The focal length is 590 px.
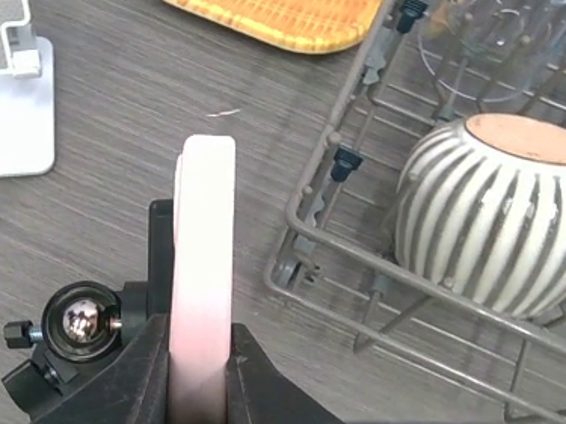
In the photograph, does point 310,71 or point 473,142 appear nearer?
point 473,142

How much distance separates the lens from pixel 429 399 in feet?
1.182

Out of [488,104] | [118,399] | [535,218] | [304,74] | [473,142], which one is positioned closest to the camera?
[118,399]

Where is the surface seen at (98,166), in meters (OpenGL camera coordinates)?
(-0.124, 0.031, -0.390)

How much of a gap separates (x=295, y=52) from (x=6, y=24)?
20.3 cm

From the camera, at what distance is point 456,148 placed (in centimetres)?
28.5

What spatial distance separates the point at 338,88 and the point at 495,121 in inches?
6.29

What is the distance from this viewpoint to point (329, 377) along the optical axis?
35.6 cm

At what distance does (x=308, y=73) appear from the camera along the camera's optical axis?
0.446 meters

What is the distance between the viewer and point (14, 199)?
37.1cm

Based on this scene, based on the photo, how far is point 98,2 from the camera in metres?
0.446

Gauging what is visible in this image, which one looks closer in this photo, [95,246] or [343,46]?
[95,246]

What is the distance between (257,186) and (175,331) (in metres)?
0.293

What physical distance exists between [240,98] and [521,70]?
0.180 meters

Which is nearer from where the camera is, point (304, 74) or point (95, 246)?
point (95, 246)

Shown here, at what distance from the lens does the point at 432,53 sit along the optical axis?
1.346 feet

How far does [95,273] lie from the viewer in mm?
359

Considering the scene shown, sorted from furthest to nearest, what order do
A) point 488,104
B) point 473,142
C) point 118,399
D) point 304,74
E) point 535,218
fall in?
1. point 304,74
2. point 488,104
3. point 473,142
4. point 535,218
5. point 118,399

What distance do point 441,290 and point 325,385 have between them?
16.2 cm

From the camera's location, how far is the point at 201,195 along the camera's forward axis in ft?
0.402

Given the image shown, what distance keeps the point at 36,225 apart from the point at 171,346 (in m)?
0.290

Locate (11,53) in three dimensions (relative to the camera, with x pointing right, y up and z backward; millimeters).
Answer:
(-165, 97, -351)

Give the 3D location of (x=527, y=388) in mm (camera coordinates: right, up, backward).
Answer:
(149, -109, -373)
